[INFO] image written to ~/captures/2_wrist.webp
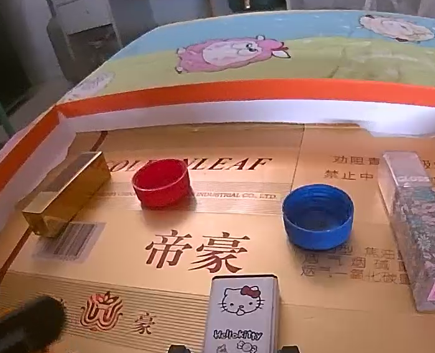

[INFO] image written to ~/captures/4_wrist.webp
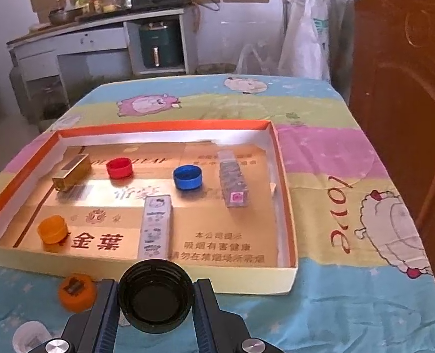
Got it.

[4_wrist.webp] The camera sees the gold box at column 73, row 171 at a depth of 33.2 centimetres.
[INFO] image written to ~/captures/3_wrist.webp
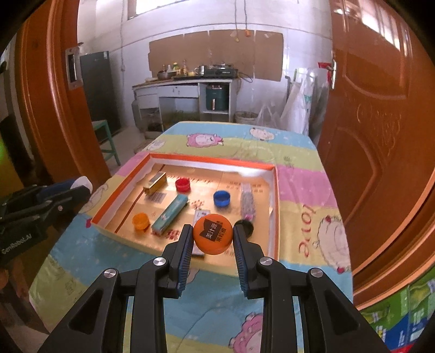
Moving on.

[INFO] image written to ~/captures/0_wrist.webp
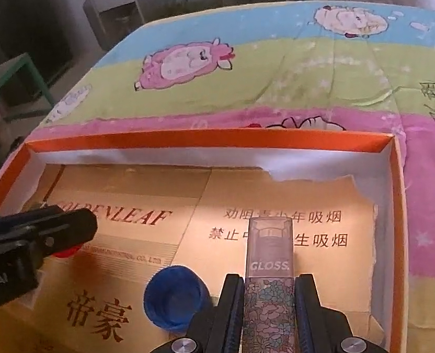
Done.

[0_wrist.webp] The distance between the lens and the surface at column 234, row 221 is 17.8 centimetres.
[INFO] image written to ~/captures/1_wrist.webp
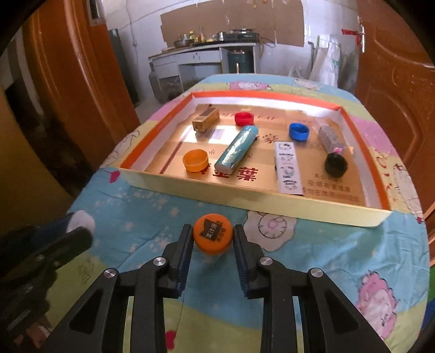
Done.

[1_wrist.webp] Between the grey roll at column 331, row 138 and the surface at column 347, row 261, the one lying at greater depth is the grey roll at column 331, row 138.
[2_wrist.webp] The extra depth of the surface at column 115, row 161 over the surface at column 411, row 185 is 10.2 centimetres.
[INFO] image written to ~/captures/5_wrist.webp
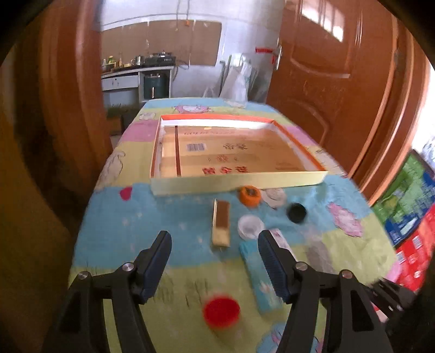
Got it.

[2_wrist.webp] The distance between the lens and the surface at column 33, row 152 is 26.0 centimetres.
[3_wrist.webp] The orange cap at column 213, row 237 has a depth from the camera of 11.4 centimetres.
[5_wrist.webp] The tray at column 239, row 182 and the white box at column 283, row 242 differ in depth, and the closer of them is the white box.
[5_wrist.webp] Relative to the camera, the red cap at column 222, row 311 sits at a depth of 11.0 centimetres.
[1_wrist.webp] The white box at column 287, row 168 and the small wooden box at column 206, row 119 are 14.2 centimetres apart.
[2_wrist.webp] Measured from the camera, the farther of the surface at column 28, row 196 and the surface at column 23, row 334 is the surface at column 28, row 196.
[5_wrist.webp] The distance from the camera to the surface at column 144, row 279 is 6.5 centimetres.
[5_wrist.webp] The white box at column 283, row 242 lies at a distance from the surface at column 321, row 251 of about 6.6 centimetres.
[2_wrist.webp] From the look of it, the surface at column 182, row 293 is 15.3 centimetres from the camera.
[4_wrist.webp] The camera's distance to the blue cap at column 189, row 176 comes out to 32.4 centimetres.
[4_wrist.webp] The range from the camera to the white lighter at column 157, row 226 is 26.0 centimetres.
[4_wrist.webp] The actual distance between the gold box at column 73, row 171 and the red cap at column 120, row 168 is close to 5.9 centimetres.
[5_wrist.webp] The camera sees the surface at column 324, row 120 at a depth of 62.1 centimetres.
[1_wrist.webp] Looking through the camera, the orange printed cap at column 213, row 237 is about 11.4 centimetres away.
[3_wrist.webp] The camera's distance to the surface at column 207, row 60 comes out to 167.9 centimetres.
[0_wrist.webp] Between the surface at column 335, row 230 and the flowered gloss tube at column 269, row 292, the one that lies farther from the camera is the surface at column 335, row 230.
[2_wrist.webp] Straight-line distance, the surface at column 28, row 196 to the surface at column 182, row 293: 15.6 centimetres.
